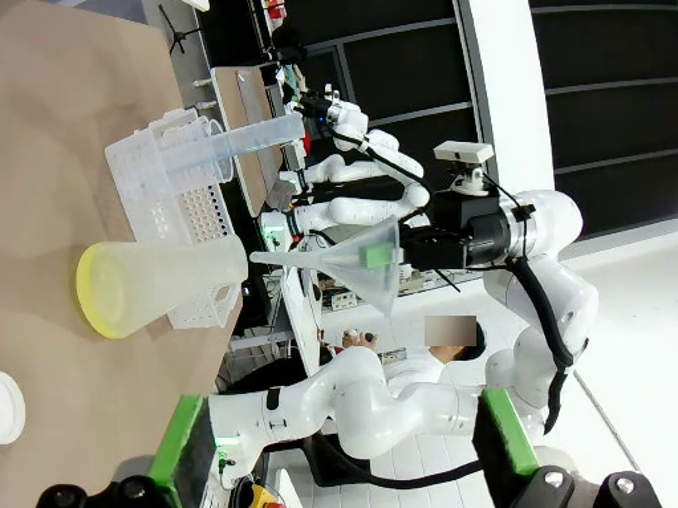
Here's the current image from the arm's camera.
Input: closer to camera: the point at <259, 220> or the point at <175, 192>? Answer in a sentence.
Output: Weighing the point at <259, 220> against the point at <175, 192> for camera distance, the nearer is the point at <175, 192>.
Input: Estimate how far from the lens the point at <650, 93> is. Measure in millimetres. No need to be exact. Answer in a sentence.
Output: From where the picture was taken, the point at <650, 93> is about 4362 millimetres away.
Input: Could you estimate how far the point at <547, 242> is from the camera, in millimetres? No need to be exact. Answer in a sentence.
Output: The point at <547, 242> lies at roughly 586 millimetres from the camera.
